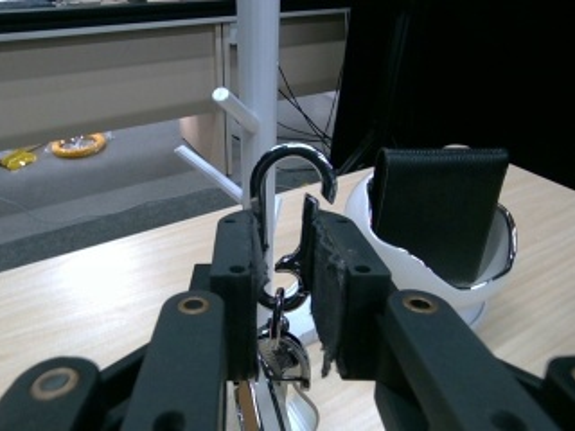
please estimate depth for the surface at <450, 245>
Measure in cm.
32.6
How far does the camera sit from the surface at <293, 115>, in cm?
226.7
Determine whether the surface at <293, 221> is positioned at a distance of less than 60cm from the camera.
yes
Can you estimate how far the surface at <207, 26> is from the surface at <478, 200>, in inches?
59.9
